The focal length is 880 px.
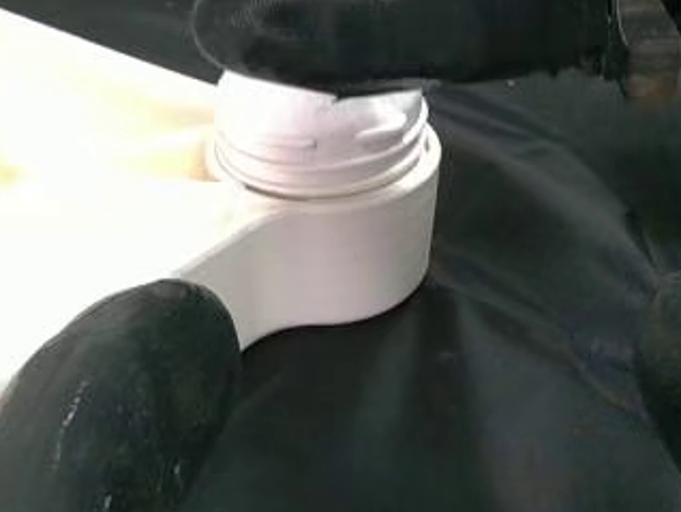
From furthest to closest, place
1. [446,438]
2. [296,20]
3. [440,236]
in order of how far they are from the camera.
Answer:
[440,236]
[446,438]
[296,20]

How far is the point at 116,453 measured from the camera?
0.221 ft

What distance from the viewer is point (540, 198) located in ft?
0.776

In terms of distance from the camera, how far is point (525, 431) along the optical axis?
178 millimetres

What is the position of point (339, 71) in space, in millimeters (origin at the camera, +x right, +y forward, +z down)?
(0, 135, -28)

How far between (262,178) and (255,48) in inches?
1.94

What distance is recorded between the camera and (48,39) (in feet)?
0.812

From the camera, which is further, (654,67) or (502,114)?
(502,114)

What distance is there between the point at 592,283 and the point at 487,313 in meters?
0.030

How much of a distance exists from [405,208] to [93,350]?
0.399ft

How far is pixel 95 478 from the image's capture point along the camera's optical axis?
0.209 ft

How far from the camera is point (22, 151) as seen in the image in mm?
228

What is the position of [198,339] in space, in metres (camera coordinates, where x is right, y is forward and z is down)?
(-0.014, 0.090, 0.009)

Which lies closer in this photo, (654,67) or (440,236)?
(654,67)

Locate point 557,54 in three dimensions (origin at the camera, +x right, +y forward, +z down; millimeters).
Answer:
(35, 137, -32)

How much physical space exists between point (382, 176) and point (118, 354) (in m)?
0.115

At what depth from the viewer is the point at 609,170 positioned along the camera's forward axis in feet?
0.862

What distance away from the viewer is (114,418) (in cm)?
6.9

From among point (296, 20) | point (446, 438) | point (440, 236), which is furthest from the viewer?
point (440, 236)

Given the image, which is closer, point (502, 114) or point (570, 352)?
point (570, 352)

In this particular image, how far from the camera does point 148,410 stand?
7.4 centimetres

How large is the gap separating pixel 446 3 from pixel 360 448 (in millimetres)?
89

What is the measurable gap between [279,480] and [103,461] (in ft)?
0.344
